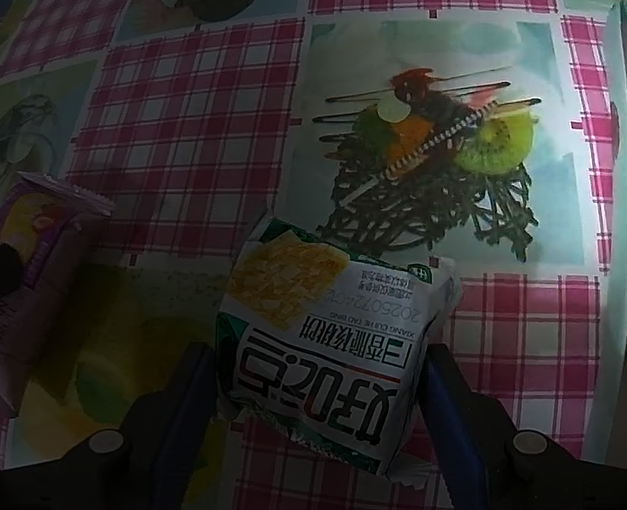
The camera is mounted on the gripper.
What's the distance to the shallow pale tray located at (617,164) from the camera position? 13.8 centimetres.
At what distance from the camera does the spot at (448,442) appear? 8.6 centimetres.
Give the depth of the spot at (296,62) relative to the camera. 20.2 centimetres.
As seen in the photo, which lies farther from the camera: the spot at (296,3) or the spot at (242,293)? The spot at (296,3).
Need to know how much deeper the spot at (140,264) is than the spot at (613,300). 6.4 centimetres.
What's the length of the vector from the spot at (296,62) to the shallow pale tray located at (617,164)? 14.4 centimetres.
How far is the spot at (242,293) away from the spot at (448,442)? 6.5 centimetres.
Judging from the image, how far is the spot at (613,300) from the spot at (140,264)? 18.1 centimetres.
